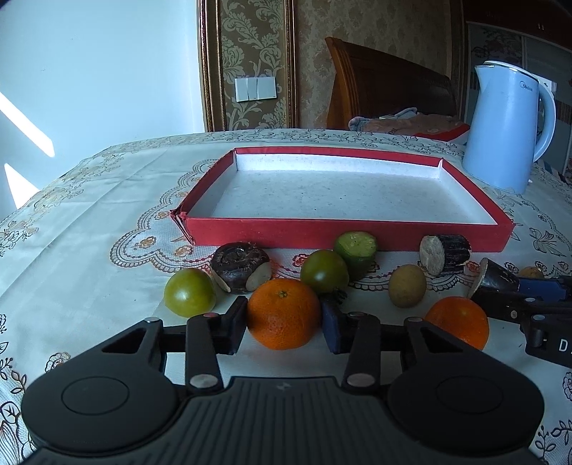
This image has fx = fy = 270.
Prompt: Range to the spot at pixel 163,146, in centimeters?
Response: 55.4 centimeters

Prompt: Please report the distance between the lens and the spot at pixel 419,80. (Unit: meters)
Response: 1.503 meters

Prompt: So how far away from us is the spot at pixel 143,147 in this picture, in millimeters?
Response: 582 millimeters

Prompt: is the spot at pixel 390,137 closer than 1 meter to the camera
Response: Yes

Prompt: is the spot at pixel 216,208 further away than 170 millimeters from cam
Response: Yes

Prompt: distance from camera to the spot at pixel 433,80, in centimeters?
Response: 166.3 centimeters

